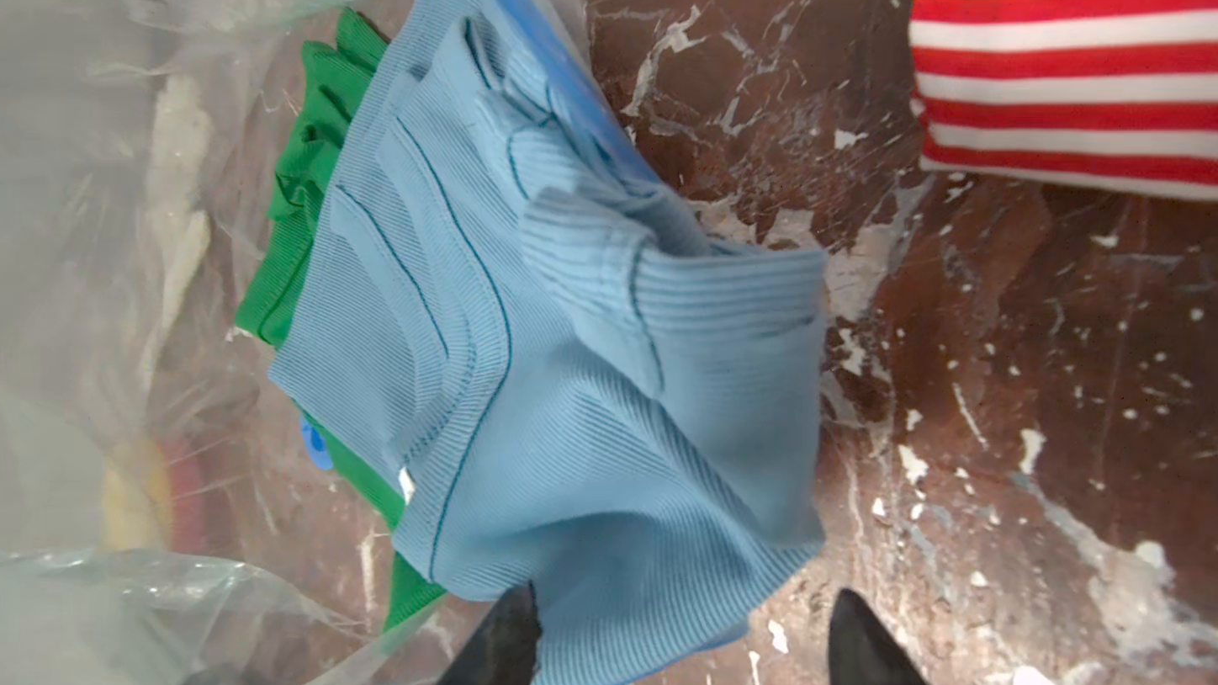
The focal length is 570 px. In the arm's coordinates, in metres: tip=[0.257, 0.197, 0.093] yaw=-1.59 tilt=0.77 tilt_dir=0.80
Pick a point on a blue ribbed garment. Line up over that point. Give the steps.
Blue ribbed garment: at (454, 325)
Spot straight below the gripper: (848, 486)
Offset right in the picture ≈ -0.145 m
Offset up in the picture ≈ 0.041 m
Picture right, in the arm's axes = (cos(yaw), sin(yaw)) = (cos(-1.59), sin(-1.59)) = (-0.019, -1.000)
Picture up, in the arm's axes = (-sin(yaw), cos(yaw)) = (1.000, -0.019)
Move = offset right * picture right + offset up * picture up = -0.145 * (-0.019, -1.000) + 0.041 * (1.000, -0.019) = (0.044, 0.144) m
Target = tip + move = (0.257, 0.197) + (0.044, 0.144) = (0.301, 0.341) m
Length of the move = sqrt(0.044^2 + 0.144^2) = 0.151 m
Lined up before moving (within 0.02 m)? 0.151 >= 0.02, so no
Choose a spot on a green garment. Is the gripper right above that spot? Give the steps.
Green garment: at (342, 66)
Spot straight below the gripper: (848, 486)
Offset right in the picture ≈ -0.263 m
Offset up in the picture ≈ 0.167 m
Picture right, in the arm's axes = (cos(yaw), sin(yaw)) = (cos(-1.59), sin(-1.59)) = (-0.019, -1.000)
Picture up, in the arm's axes = (-sin(yaw), cos(yaw)) = (1.000, -0.019)
Move = offset right * picture right + offset up * picture up = -0.263 * (-0.019, -1.000) + 0.167 * (1.000, -0.019) = (0.172, 0.260) m
Target = tip + move = (0.257, 0.197) + (0.172, 0.260) = (0.429, 0.457) m
Length of the move = sqrt(0.172^2 + 0.260^2) = 0.312 m
Lined up (within 0.02 m)? 0.312 >= 0.02, so no
